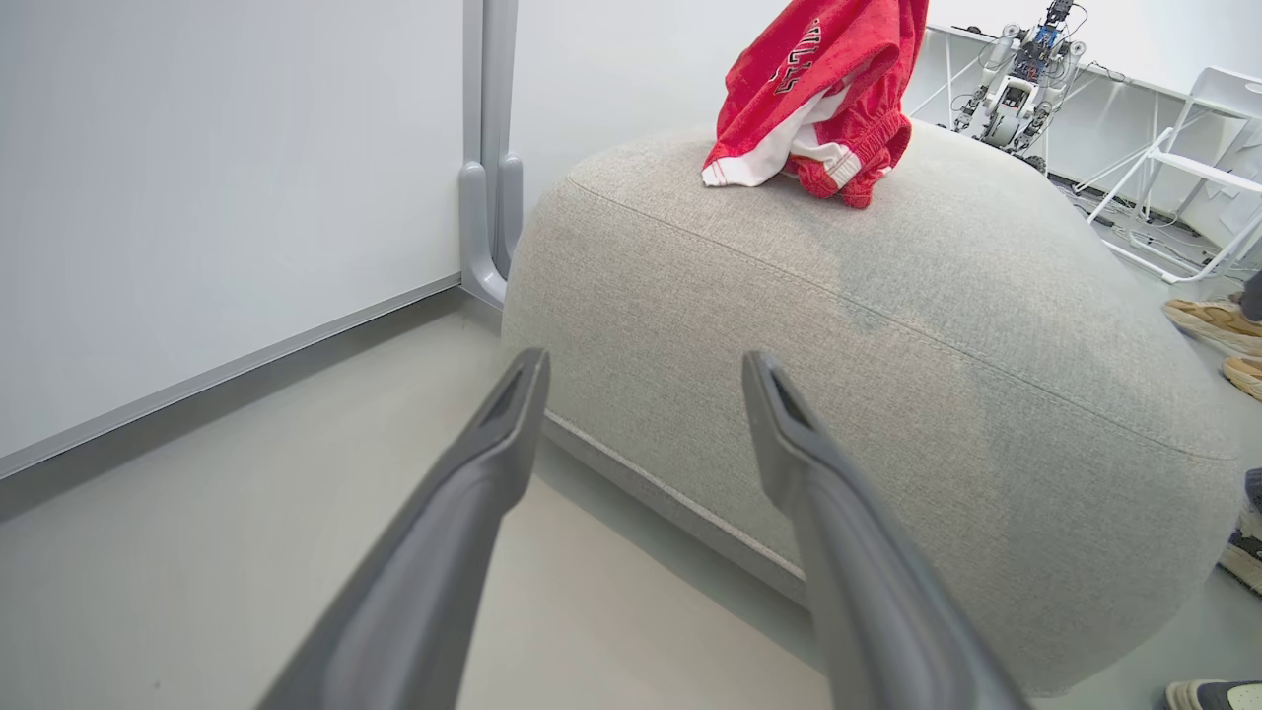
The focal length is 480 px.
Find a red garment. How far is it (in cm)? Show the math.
Position in the image: (812, 121)
Endpoints: (727, 79), (900, 105)
Size in the image = sqrt((900 - 727)^2 + (105 - 79)^2) = 175 px
Real size: about 13.8 cm
Depth = focal length * real size / size in the image = 480 * 13.8 / 175 = 37.9 cm
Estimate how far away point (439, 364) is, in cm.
64.9
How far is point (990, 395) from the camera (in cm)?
28.6
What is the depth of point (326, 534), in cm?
44.1
